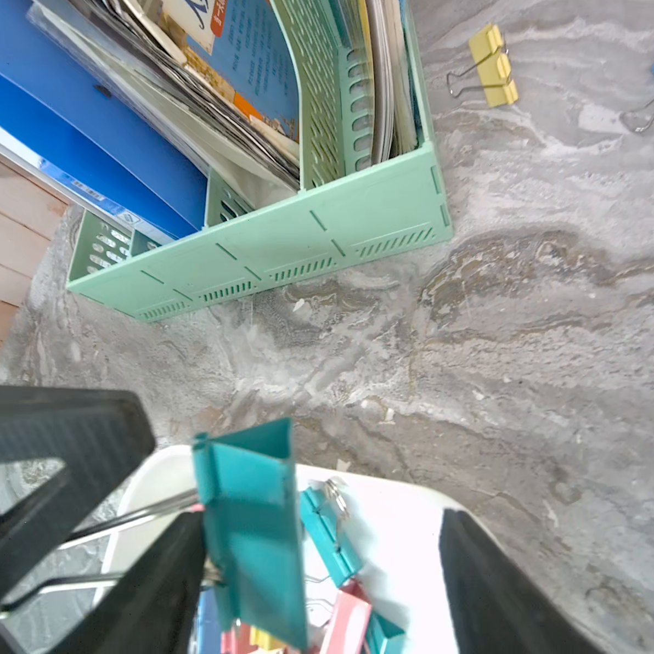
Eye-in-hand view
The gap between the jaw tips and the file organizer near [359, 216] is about 8 inches.
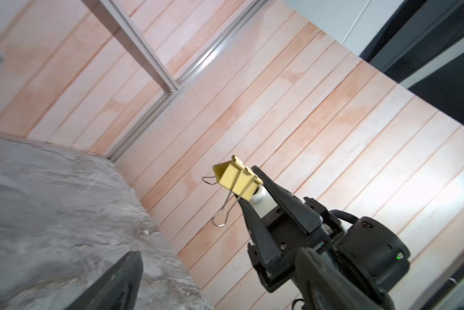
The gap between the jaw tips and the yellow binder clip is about 3 inches.
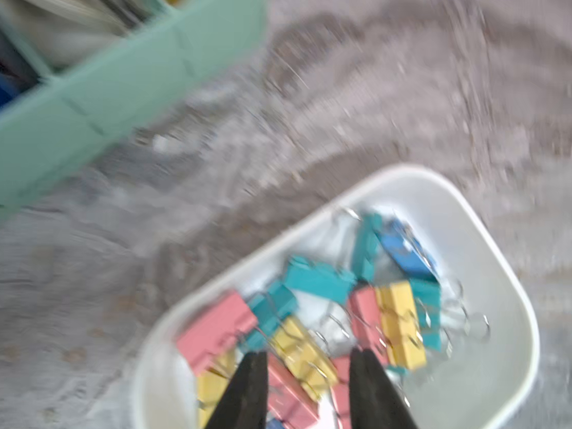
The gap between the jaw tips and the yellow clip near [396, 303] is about 6 inches.
